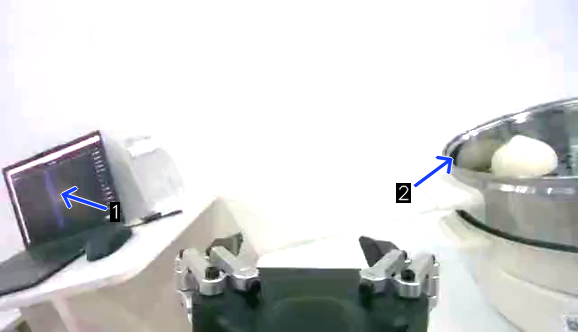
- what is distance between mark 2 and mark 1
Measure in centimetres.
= 97.0
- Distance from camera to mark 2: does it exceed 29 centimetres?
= Yep.
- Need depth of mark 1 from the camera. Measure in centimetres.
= 84.3
